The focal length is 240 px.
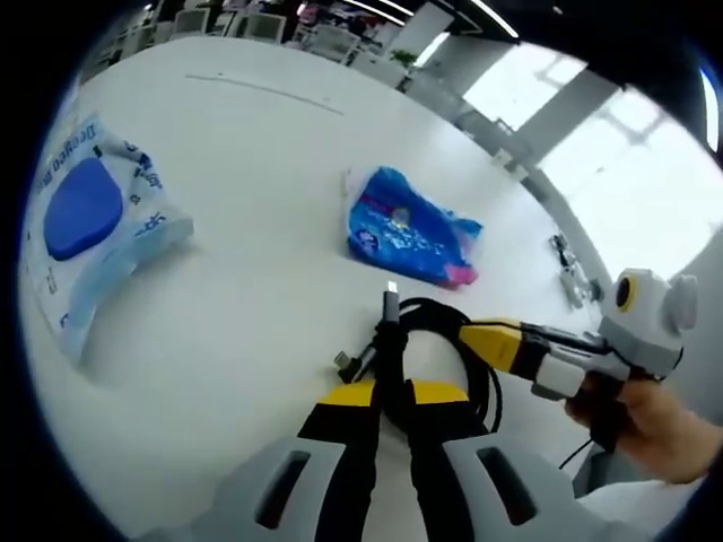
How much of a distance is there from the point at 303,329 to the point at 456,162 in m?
0.50

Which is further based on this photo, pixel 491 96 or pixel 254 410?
pixel 491 96

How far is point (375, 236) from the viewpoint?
0.586 feet

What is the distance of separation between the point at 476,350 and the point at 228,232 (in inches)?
7.06

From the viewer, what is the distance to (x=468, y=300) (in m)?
0.21

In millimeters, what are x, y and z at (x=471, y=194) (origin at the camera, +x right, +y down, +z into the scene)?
(154, -150, 391)

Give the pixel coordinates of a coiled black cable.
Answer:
(450, 335)

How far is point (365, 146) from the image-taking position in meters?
0.27

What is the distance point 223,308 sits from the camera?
0.328 ft

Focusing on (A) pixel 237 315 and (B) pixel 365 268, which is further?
(B) pixel 365 268

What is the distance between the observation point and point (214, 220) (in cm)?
11.8

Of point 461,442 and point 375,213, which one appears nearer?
point 461,442

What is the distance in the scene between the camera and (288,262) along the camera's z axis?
0.443 feet

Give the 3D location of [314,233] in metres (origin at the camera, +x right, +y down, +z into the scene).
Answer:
(-0.048, -0.031, 0.158)

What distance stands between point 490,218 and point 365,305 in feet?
1.08

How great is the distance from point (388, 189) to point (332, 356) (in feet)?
0.41

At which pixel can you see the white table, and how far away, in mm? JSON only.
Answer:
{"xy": [261, 147], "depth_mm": 171}

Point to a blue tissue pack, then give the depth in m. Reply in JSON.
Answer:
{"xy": [409, 232], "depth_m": 0.202}

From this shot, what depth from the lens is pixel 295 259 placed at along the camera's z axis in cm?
13.9

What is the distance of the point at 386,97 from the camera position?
1.737ft
